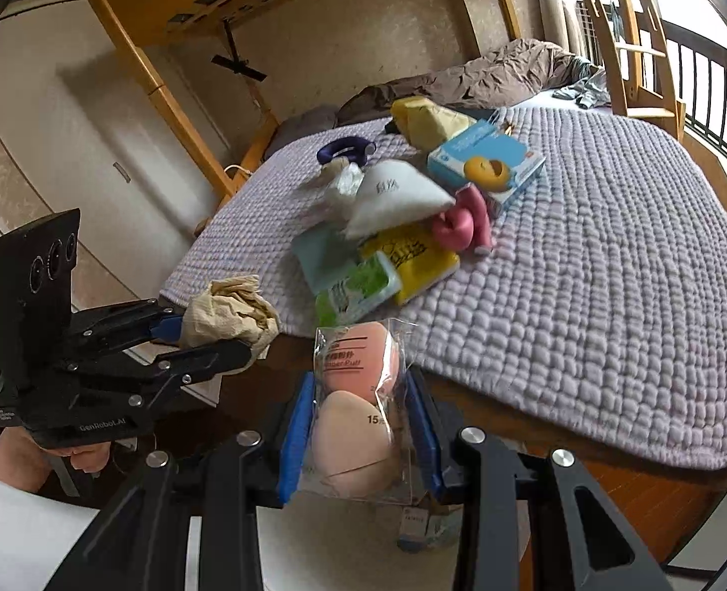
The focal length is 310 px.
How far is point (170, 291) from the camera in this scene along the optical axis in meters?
0.40

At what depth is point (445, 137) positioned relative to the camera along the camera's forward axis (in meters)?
0.29

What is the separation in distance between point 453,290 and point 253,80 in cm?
251.2

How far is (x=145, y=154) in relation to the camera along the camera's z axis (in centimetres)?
130.0

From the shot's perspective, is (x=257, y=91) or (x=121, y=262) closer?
(x=121, y=262)

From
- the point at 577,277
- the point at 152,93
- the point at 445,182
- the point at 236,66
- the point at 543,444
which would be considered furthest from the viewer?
the point at 236,66

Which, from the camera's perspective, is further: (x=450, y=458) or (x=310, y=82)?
(x=310, y=82)

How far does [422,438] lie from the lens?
83mm

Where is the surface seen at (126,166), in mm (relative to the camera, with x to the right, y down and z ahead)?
(-1243, -700, 1173)

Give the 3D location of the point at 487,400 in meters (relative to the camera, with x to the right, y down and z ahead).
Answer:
(0.076, 0.064, 0.171)

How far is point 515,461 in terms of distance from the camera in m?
0.07

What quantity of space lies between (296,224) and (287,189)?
0.376ft

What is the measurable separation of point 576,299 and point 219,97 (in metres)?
2.73

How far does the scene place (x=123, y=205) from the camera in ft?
3.84

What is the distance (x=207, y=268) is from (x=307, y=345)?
0.24 m

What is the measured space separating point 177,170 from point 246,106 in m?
0.93

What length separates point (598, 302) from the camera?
6.77 inches

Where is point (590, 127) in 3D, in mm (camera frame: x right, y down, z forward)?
(314, -237, 296)

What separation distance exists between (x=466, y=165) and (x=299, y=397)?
0.23 m

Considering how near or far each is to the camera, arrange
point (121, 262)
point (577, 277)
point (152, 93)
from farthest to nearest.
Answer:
1. point (121, 262)
2. point (152, 93)
3. point (577, 277)

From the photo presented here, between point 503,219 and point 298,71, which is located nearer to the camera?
point 503,219

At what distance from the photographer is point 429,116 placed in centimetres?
28.0

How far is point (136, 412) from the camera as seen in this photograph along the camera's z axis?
101mm
